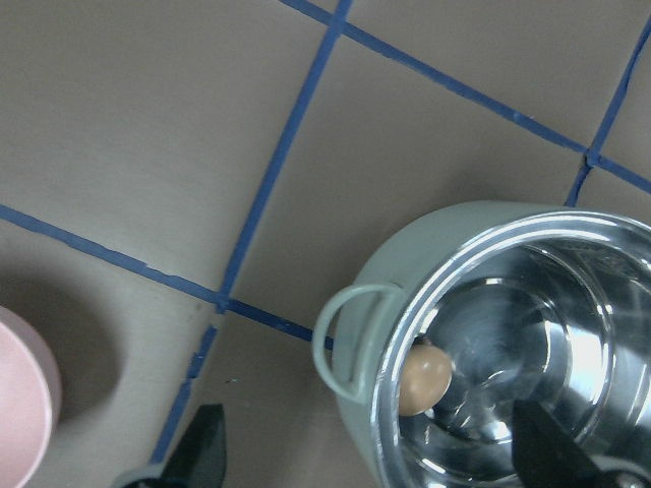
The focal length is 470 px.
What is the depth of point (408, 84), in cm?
38.4
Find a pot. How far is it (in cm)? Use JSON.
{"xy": [532, 294], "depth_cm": 36.9}
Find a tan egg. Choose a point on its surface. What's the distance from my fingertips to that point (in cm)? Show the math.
Where the fingertips would meet: pixel (364, 414), depth ~ 16.0 cm
Tan egg: pixel (425, 378), depth ~ 32.6 cm
Forward = object depth - fingertip depth = 32.6 - 16.0 = 16.6 cm
Right of the fingertips ~ 5.5 cm
Down from the fingertips ~ 3.4 cm
Distance = sqrt(forward**2 + right**2 + down**2) = sqrt(16.6**2 + 5.5**2 + 3.4**2) = 17.8 cm
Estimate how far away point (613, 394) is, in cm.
35.9
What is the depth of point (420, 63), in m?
0.384
